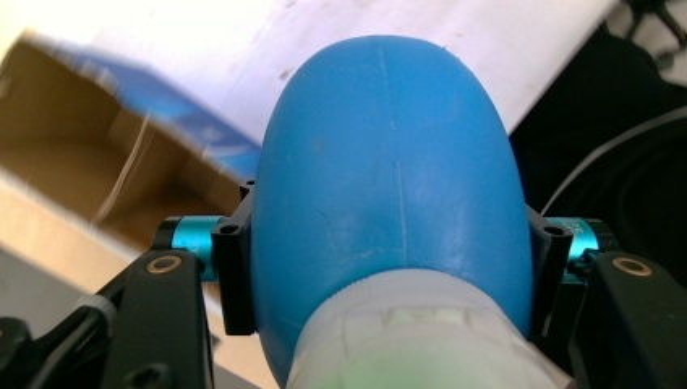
Question: Looking at this photo, is pixel [112, 149] farther from the camera than the bottle seen at [389, 162]?
Answer: Yes

Question: Does pixel [629, 38] appear closer to the camera than pixel [179, 234] in this picture?
Answer: No

Question: Judging from the image, how far is the bottle seen at [389, 162] from pixel [298, 289]?
Answer: 3.1 centimetres

Question: how far between pixel [629, 38] and pixel [112, 149]
Answer: 63.5 centimetres

Question: How far does pixel [298, 289] lie from the point of view of this shot?
Answer: 7.0 centimetres

Question: Pixel [588, 271] is how far from the camera?
Answer: 8.0 centimetres

Question: From where this photo was taken, how far away is pixel [657, 294]?
Answer: 6.4 centimetres

